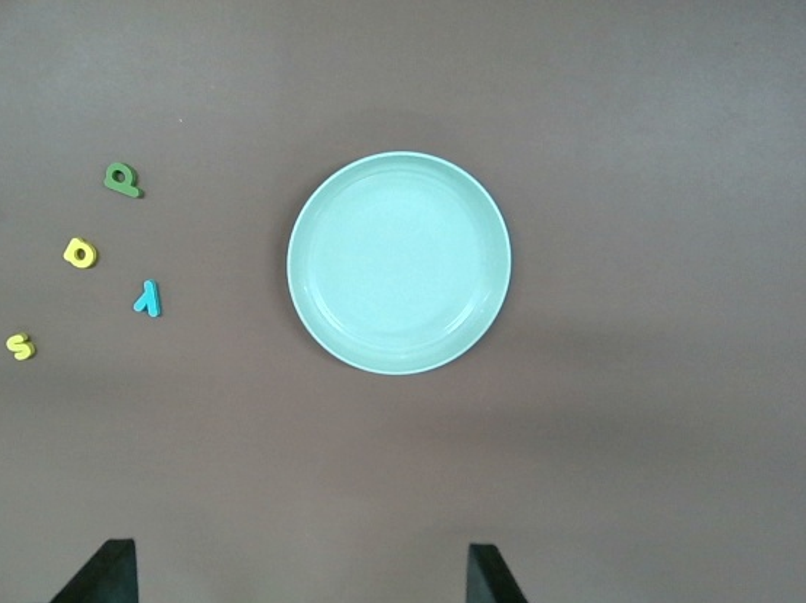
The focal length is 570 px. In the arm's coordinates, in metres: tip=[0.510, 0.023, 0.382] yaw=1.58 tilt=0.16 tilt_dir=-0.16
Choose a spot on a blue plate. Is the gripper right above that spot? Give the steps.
Blue plate: at (400, 253)
Where the gripper would land: (339, 305)
Offset right in the picture ≈ 0.056 m
Offset up in the picture ≈ 0.047 m
Picture right, in the arm's axes = (cos(yaw), sin(yaw)) = (cos(1.58), sin(1.58)) = (-0.009, 1.000)
Picture up, in the arm's axes = (-sin(yaw), cos(yaw)) = (-1.000, -0.009)
Move = offset right · picture right + offset up · picture up = 0.056 · (-0.009, 1.000) + 0.047 · (-1.000, -0.009) = (-0.048, 0.056) m
Goal = tip + move = (0.510, 0.023) + (-0.048, 0.056) = (0.462, 0.079) m
Distance to move = √((-0.048)² + 0.056²) = 0.074 m
Lined up (within 0.02 m)? 0.074 ≥ 0.02, so no
